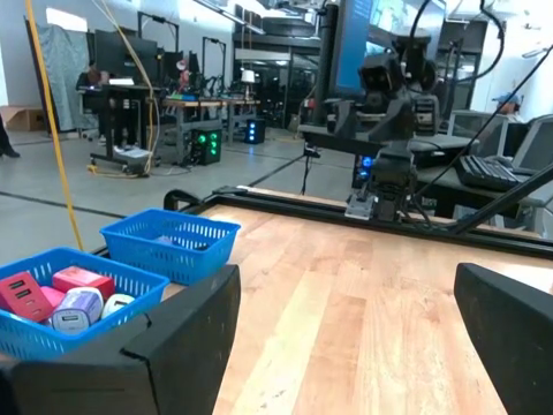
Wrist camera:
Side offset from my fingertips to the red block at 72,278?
Should be 24.9 cm to the left.
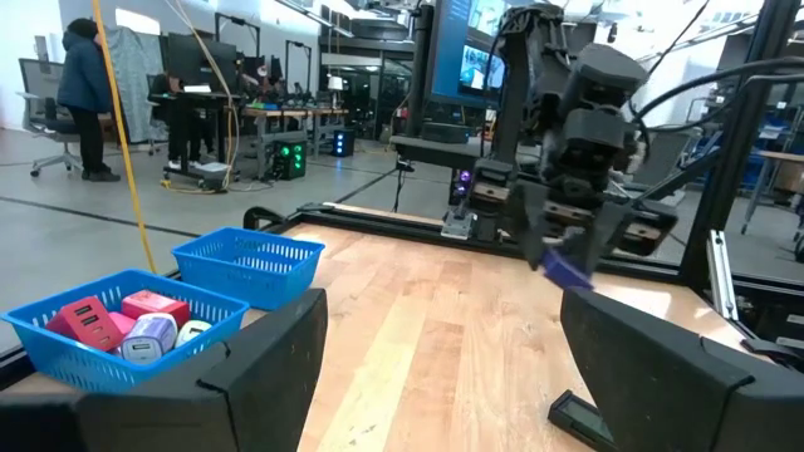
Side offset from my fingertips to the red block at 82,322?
Should be 26.1 cm to the left.
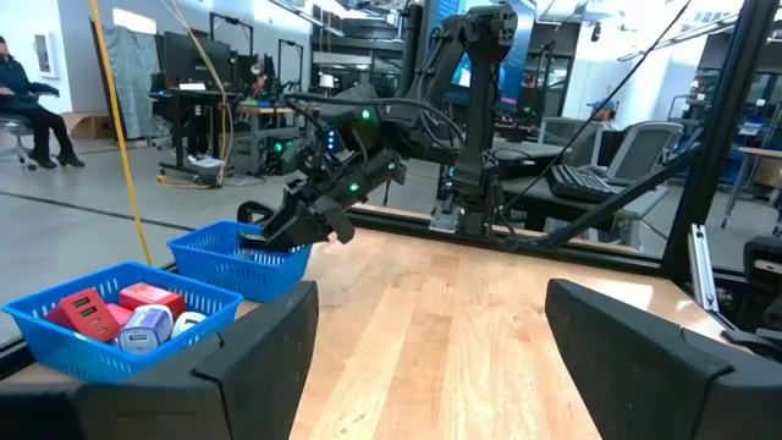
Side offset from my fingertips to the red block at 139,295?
Should be 24.9 cm to the left.
